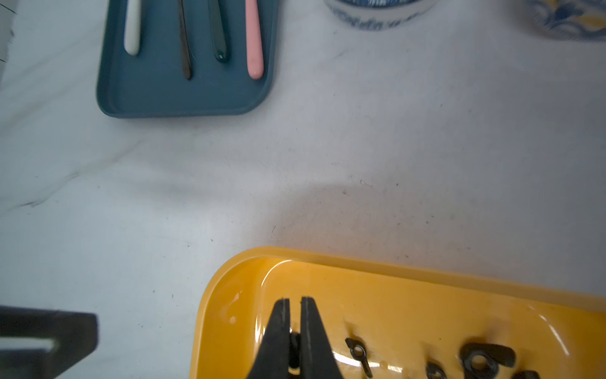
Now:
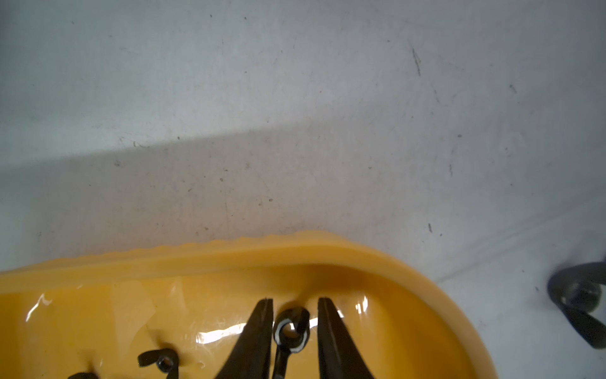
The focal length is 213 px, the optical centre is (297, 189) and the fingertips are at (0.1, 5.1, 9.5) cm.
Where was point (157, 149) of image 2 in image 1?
[378, 188]
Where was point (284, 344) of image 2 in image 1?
[472, 372]
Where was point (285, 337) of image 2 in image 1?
[472, 367]
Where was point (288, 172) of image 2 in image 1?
[489, 230]
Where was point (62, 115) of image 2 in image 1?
[311, 152]
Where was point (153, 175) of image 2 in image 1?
[371, 207]
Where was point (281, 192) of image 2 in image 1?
[479, 244]
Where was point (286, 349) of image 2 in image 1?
[474, 376]
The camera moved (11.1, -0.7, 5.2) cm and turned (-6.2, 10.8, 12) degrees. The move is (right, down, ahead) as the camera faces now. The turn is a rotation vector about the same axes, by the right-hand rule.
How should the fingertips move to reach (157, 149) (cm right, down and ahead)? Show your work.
Same point in image 1: (378, 188)
Lens distortion: small
Corrected for the turn = (378, 188) rotated by (6.2, -10.8, -12) degrees = (331, 153)
Disparity in x = 331 - 157 = 174 px
Pixels from centre = 331 - 297 = 34 px
Depth = (focal length × move right - pixels from centre × move ahead) / disparity = (213 × 11.1 - 34 × 5.2) / 174 = (2364.3 - 176.8) / 174 = 2187.5 / 174 = 12.6 cm
Right of the camera = (x - centre x) × depth / focal length = (157 - 297) × 12.6 / 213 = -8.3 cm
Down from the camera = (y - centre y) × depth / focal length = (149 - 189) × 12.6 / 213 = -2.4 cm
From the fingertips = (right, down, depth) - fingertips = (-8.3, -2.4, 12.6) - (0.1, 5.1, 9.5) = (-8.4, -7.5, 3.1) cm
Would the fingertips close on that exact spot? no
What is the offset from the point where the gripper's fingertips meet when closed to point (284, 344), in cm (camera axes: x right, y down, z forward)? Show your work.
Same point in image 1: (472, 372)
Lens distortion: small
Corrected for the turn = (472, 372) rotated by (6.2, -10.8, -12) degrees = (429, 288)
Disparity in x = 429 - 284 = 145 px
Pixels from centre = 429 - 297 = 132 px
Depth = (focal length × move right - pixels from centre × move ahead) / disparity = (213 × 11.1 - 132 × 5.2) / 145 = (2364.3 - 686.4) / 145 = 1677.9 / 145 = 11.6 cm
Right of the camera ≈ -0.7 cm
Down from the camera ≈ 7.9 cm
From the fingertips = (right, down, depth) - fingertips = (-0.7, 7.9, 11.6) - (0.1, 5.1, 9.5) = (-0.8, 2.8, 2.1) cm
Would the fingertips close on that exact spot? no
